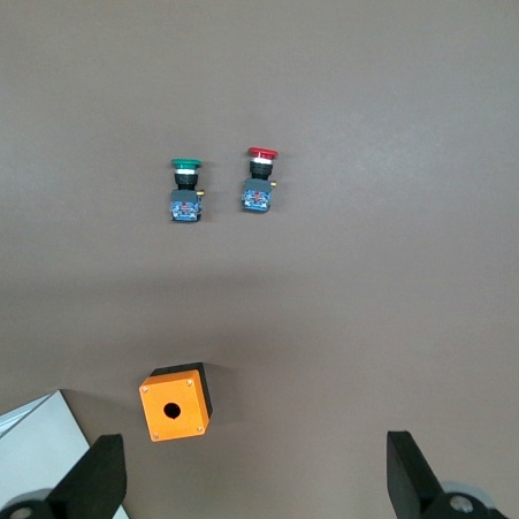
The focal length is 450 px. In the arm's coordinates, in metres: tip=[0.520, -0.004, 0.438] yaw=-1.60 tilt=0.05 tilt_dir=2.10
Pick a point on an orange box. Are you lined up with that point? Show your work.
Orange box: pixel (176, 403)
Spot straight below the gripper: (288, 275)
Offset right in the image ≈ -0.144 m
Offset up in the image ≈ -0.157 m
Image right, in the arm's axes = (cos(yaw), sin(yaw)) = (cos(-1.60), sin(-1.60)) = (-0.029, -1.000)
Image up, in the arm's axes = (-sin(yaw), cos(yaw)) = (1.000, -0.029)
Move = offset right * image right + offset up * image up = -0.144 * (-0.029, -1.000) + (-0.157) * (1.000, -0.029) = (-0.153, 0.149) m
Target = tip + move = (0.520, -0.004) + (-0.153, 0.149) = (0.367, 0.145) m
Distance to move = sqrt((-0.153)^2 + 0.149^2) = 0.214 m
Lined up (within 0.02 m)? 0.214 >= 0.02, so no
